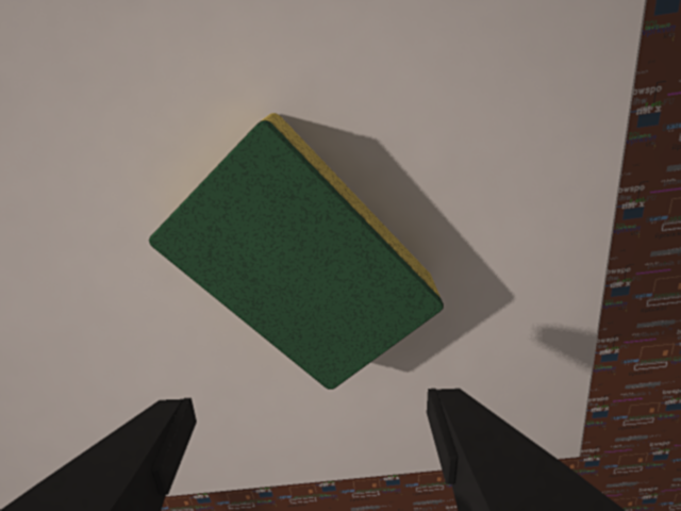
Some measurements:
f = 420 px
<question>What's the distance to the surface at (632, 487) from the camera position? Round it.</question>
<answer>about 63in</answer>
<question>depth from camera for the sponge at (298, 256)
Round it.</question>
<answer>about 7in</answer>
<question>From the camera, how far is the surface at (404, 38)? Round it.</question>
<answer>about 7in</answer>
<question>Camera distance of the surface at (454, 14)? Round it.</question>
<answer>about 7in</answer>
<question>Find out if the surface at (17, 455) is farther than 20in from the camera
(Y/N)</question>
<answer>N</answer>
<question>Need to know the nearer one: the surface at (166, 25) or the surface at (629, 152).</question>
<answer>the surface at (166, 25)</answer>
